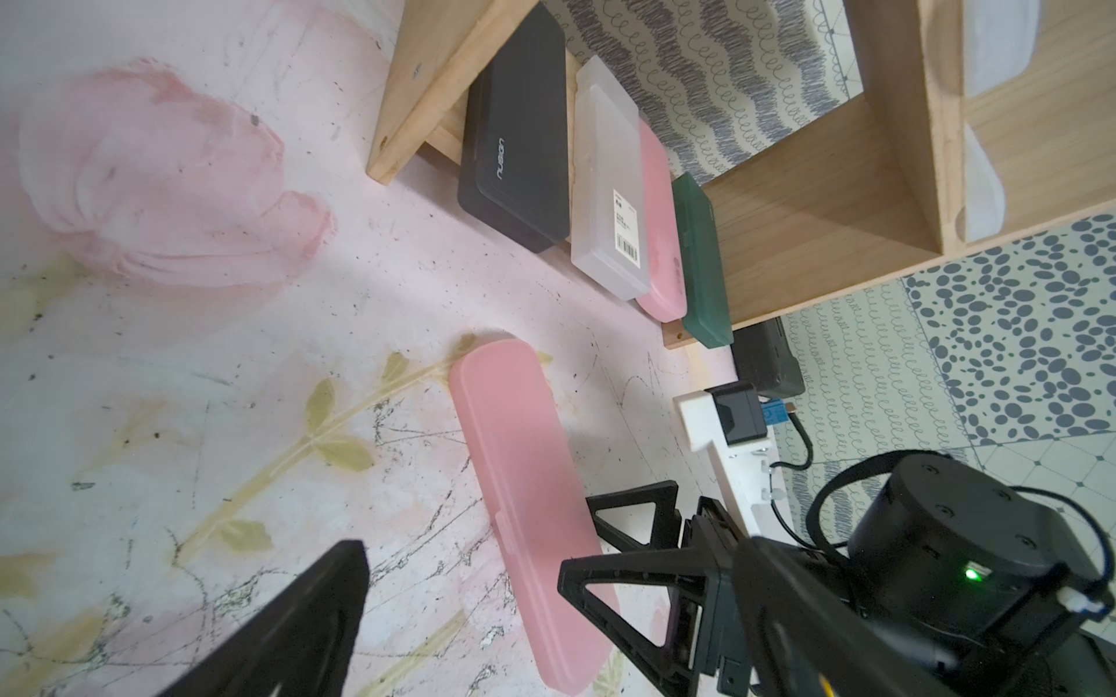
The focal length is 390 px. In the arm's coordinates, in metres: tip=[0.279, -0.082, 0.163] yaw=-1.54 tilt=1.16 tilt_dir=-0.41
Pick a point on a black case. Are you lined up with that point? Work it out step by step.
Black case: pixel (513, 184)
Spot straight below the gripper: (335, 566)
Offset right in the picture ≈ 0.015 m
Offset up in the picture ≈ 0.175 m
Picture right, in the arm's axes = (cos(yaw), sin(yaw)) = (cos(-1.54), sin(-1.54)) = (0.031, -1.000)
Picture up, in the arm's axes = (-sin(yaw), cos(yaw)) = (1.000, 0.031)
Move = offset right * picture right + offset up * picture up = 0.015 * (0.031, -1.000) + 0.175 * (1.000, 0.031) = (0.175, -0.010) m
New position = tip + move = (0.279, -0.082) + (0.175, -0.010) = (0.454, -0.092) m
Length of the move = sqrt(0.175^2 + (-0.010)^2) = 0.175 m
Lined up (within 0.02 m)? 0.175 >= 0.02, so no
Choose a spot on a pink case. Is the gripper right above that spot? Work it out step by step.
Pink case: pixel (532, 492)
Spot straight below the gripper: (335, 566)
Offset right in the picture ≈ 0.109 m
Offset up in the picture ≈ 0.042 m
Picture right, in the arm's axes = (cos(yaw), sin(yaw)) = (cos(-1.54), sin(-1.54)) = (0.031, -1.000)
Picture up, in the arm's axes = (-sin(yaw), cos(yaw)) = (1.000, 0.031)
Move = offset right * picture right + offset up * picture up = 0.109 * (0.031, -1.000) + 0.042 * (1.000, 0.031) = (0.045, -0.108) m
New position = tip + move = (0.279, -0.082) + (0.045, -0.108) = (0.324, -0.190) m
Length of the move = sqrt(0.045^2 + (-0.108)^2) = 0.117 m
Lined up (within 0.02 m)? 0.117 >= 0.02, so no
